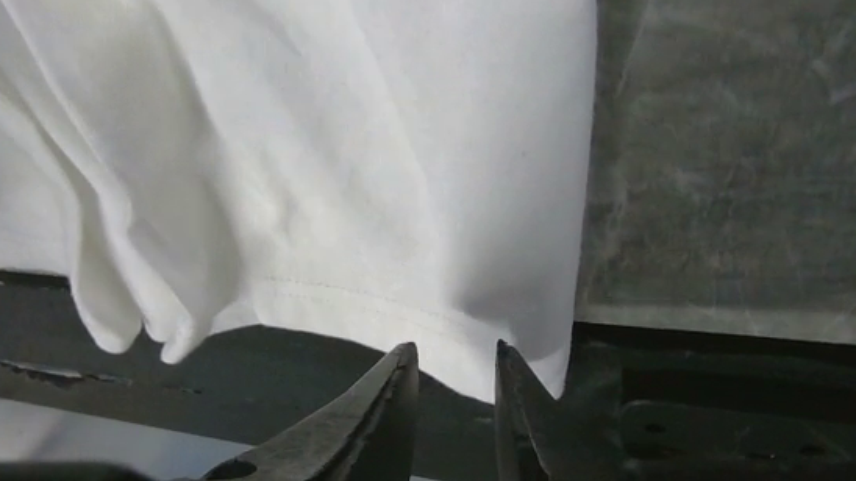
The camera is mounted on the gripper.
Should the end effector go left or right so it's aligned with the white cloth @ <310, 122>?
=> left
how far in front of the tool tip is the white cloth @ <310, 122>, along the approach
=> about 2.6 cm
